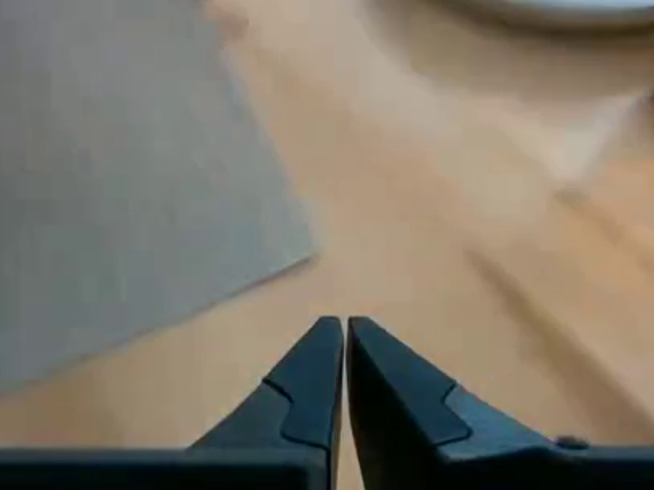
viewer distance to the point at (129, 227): 0.20 m.
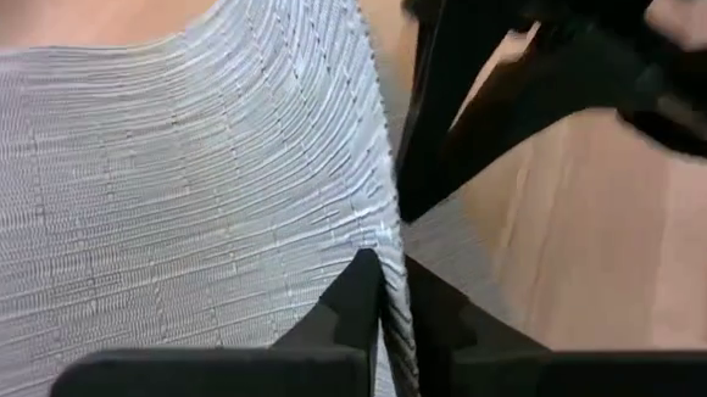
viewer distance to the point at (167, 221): 0.18 m.
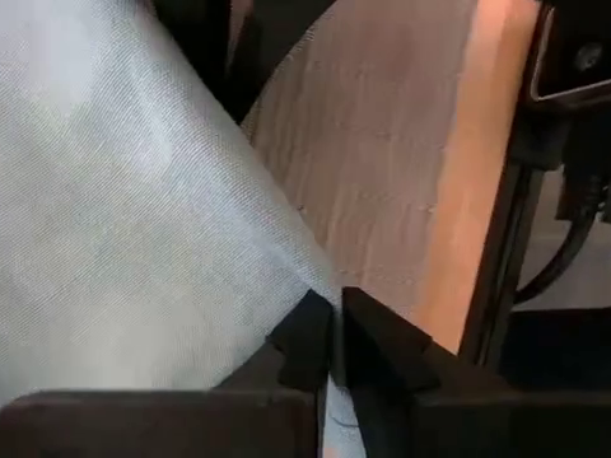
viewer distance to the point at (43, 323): 0.13 m.
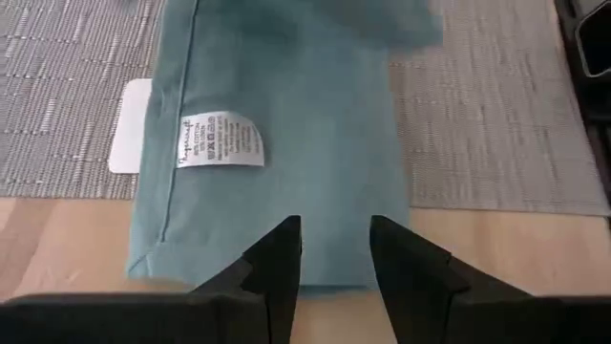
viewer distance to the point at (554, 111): 0.19 m.
